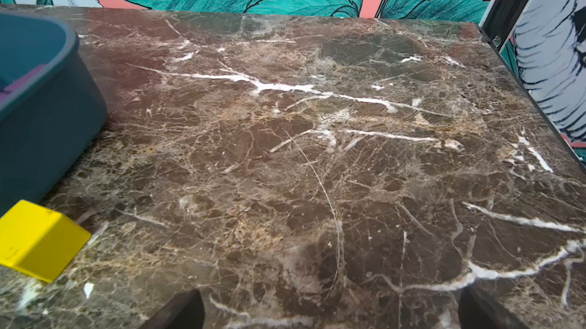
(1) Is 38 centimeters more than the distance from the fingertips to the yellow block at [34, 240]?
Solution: yes
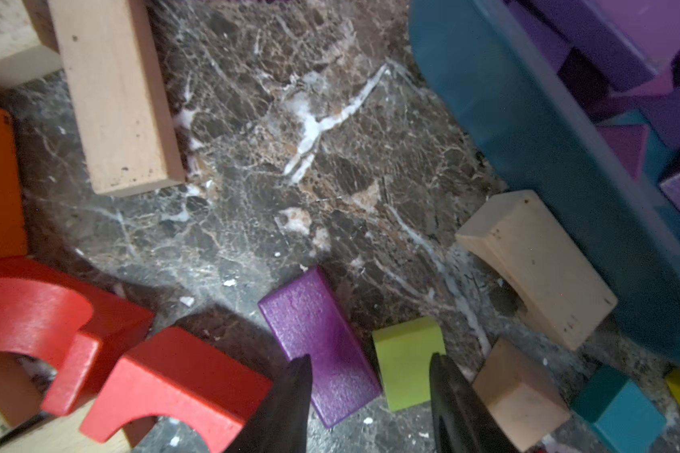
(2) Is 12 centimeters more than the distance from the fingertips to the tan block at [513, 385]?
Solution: yes
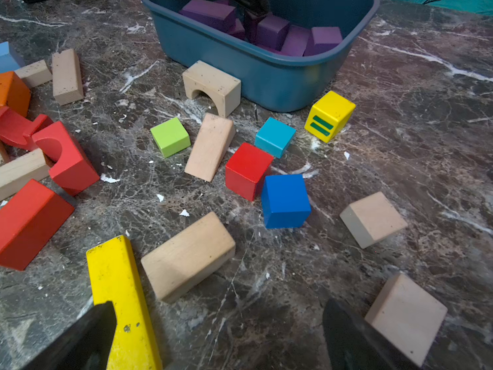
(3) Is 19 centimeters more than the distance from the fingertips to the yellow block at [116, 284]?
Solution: yes
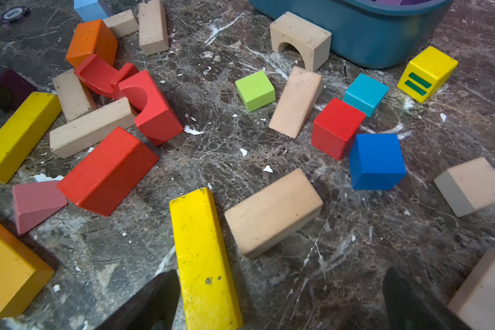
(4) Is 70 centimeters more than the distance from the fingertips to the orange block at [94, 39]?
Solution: yes
